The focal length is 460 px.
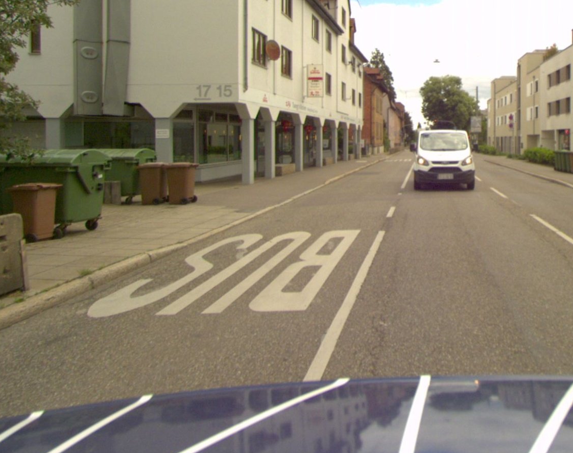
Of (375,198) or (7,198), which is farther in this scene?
(375,198)

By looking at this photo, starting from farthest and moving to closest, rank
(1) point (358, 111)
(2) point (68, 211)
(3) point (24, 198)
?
(1) point (358, 111)
(2) point (68, 211)
(3) point (24, 198)

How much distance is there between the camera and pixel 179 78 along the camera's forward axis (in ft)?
56.1

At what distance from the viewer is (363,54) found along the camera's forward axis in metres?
38.3

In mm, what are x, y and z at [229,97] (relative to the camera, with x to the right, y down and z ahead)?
(-1789, -4419, 16678)

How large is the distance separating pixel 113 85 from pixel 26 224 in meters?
10.3

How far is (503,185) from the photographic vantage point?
16.2 m

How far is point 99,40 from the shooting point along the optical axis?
17.6 metres

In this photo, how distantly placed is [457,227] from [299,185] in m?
10.6

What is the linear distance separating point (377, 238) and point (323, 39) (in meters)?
21.8

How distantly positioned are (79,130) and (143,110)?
308cm

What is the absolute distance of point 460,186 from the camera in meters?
15.7

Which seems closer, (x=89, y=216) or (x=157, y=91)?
(x=89, y=216)

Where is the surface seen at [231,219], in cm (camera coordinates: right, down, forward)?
(-105, -19, 1132)

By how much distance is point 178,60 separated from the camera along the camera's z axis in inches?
668

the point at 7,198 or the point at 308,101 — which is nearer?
the point at 7,198

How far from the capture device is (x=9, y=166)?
9.00 meters

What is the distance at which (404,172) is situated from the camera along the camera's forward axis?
2430cm

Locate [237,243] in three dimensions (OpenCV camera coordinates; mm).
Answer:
(-721, 266, 8964)

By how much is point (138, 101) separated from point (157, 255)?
11.1 meters

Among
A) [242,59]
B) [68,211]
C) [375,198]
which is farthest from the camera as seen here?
[242,59]

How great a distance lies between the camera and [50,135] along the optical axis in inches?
744

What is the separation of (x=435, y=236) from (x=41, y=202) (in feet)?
20.2
